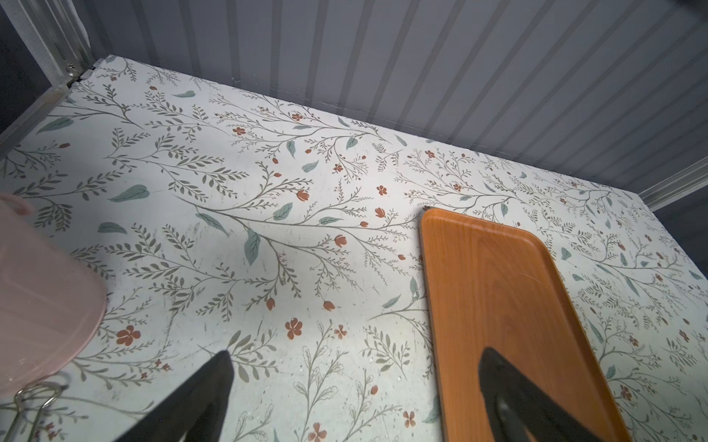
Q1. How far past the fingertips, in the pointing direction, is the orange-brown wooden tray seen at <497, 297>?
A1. 17.9 cm

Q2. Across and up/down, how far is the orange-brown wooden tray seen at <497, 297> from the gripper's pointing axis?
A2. right 18.4 cm; down 13.7 cm

